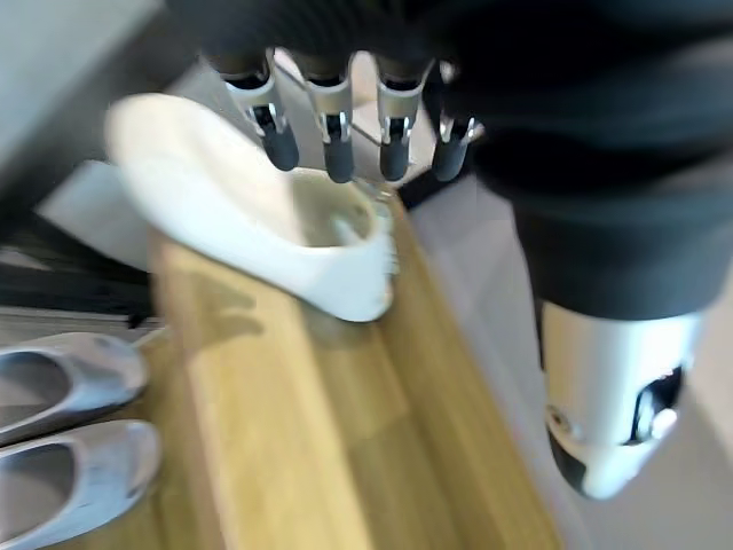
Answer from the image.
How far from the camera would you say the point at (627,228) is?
About 6.2 centimeters
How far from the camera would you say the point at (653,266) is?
About 6.6 centimeters
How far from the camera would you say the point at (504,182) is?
About 6.8 centimeters
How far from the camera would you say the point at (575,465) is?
About 11.3 centimeters
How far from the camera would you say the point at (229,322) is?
About 21.5 centimeters
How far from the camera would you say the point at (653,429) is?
About 9.5 centimeters
